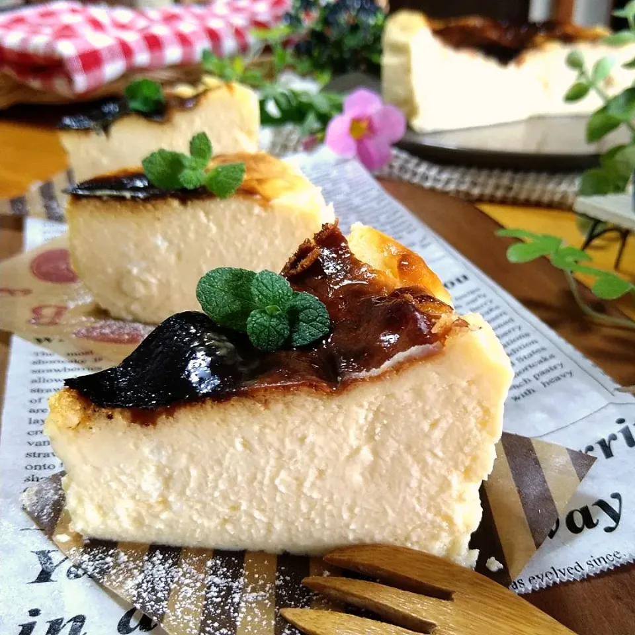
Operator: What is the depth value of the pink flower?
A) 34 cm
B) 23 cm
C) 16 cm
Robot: A
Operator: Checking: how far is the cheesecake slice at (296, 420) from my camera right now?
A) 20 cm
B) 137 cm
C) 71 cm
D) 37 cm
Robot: A
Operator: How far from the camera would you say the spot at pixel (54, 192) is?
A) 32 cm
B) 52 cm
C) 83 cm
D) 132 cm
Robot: A
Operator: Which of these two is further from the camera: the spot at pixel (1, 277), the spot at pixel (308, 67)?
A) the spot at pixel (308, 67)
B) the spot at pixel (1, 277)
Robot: A
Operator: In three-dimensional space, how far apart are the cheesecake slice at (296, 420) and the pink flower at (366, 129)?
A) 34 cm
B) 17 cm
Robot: B
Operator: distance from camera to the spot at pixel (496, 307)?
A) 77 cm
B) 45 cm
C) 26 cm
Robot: C
